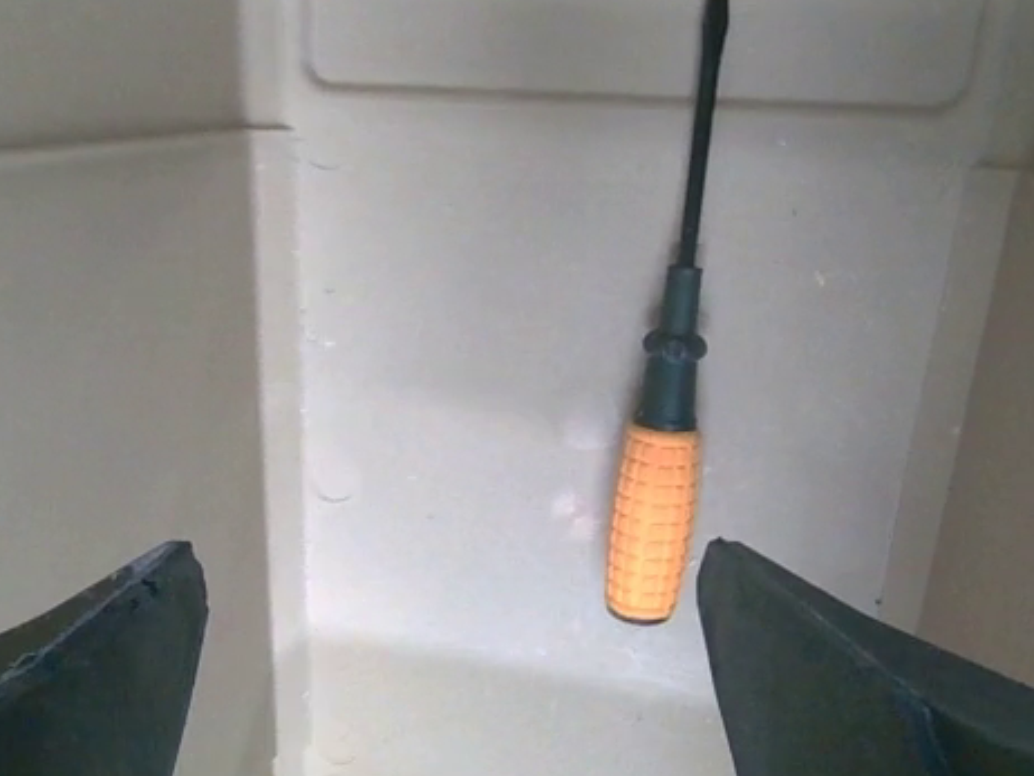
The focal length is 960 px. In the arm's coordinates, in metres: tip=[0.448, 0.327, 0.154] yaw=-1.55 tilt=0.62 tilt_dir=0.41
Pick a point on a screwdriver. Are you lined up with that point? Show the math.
Screwdriver: pixel (654, 497)
Spot straight below the gripper: (580, 366)
Offset right in the picture: about 0.023 m
Offset up in the picture: about -0.030 m
Picture right, in the arm's axes = (cos(yaw), sin(yaw)) = (cos(-1.55), sin(-1.55)) = (0.021, -1.000)
Picture up, in the arm's axes = (-sin(yaw), cos(yaw)) = (1.000, 0.021)
Move = offset right * picture right + offset up * picture up = 0.023 * (0.021, -1.000) + (-0.030) * (1.000, 0.021) = (-0.030, -0.024) m
Goal = tip + move = (0.448, 0.327) + (-0.030, -0.024) = (0.418, 0.303) m
Length of the move = sqrt((-0.030)^2 + (-0.024)^2) = 0.038 m
Lined up (within 0.02 m)? 0.038 >= 0.02, so no
